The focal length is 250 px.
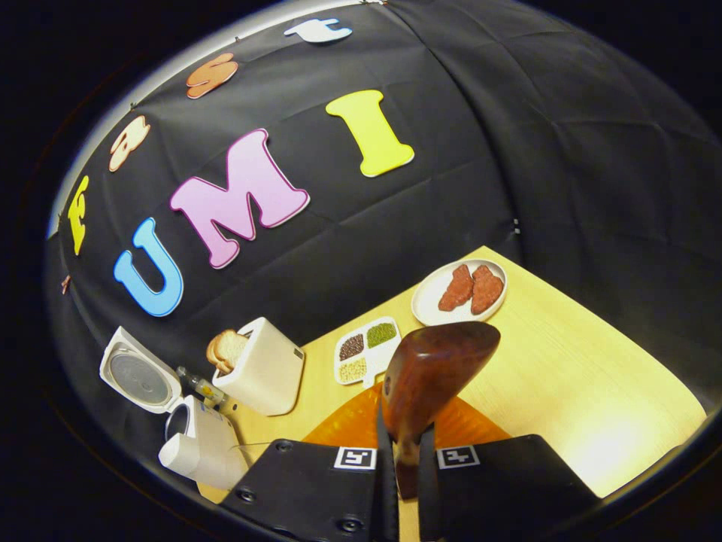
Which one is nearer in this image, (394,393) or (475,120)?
(394,393)

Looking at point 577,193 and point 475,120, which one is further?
point 475,120

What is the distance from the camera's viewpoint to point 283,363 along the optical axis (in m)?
0.483

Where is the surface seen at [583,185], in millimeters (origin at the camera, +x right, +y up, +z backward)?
(589, 281, -400)

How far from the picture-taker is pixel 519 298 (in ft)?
1.125

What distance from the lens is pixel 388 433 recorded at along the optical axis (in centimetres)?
8.3

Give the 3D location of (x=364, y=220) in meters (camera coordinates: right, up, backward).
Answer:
(0.007, 0.154, -0.645)

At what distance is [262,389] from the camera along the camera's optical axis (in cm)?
38.9

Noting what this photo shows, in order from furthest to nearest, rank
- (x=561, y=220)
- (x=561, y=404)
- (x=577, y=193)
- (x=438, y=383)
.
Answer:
(x=561, y=220) → (x=577, y=193) → (x=561, y=404) → (x=438, y=383)

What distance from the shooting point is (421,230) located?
2.220ft

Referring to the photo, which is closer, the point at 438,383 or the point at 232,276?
the point at 438,383

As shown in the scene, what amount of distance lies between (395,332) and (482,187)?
1.926 ft

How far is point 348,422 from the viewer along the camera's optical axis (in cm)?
9.0

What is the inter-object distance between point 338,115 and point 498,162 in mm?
545

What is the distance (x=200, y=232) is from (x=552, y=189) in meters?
1.034

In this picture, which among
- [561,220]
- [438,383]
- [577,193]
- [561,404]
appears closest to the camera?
[438,383]

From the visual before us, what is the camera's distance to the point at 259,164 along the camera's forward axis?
1.806ft

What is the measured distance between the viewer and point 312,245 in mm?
643

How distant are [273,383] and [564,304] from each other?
55.5 cm

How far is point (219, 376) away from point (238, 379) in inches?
3.16

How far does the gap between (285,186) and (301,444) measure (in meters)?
0.636

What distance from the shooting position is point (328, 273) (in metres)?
0.672

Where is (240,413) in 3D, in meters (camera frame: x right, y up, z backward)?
(-0.357, -0.427, -0.485)
